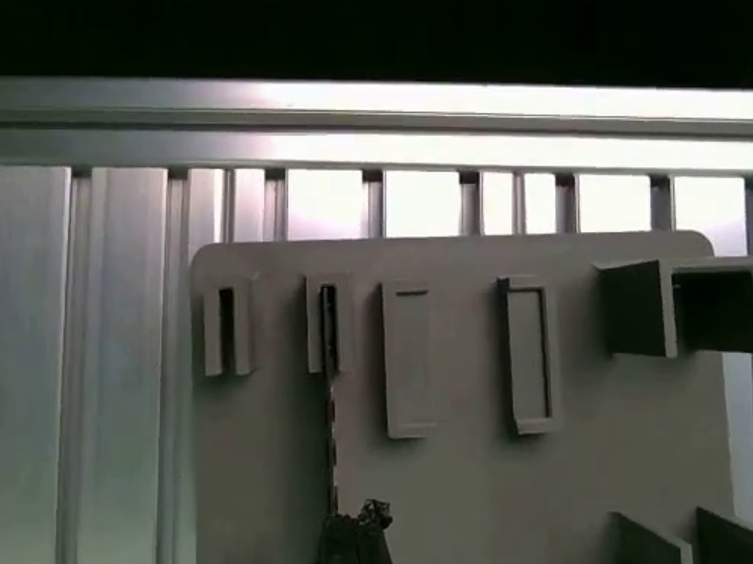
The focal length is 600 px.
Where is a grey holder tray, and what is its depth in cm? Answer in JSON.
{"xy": [528, 397], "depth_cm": 22.3}
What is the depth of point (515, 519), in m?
0.230
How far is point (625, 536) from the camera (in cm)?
22.3
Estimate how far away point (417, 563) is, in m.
0.229
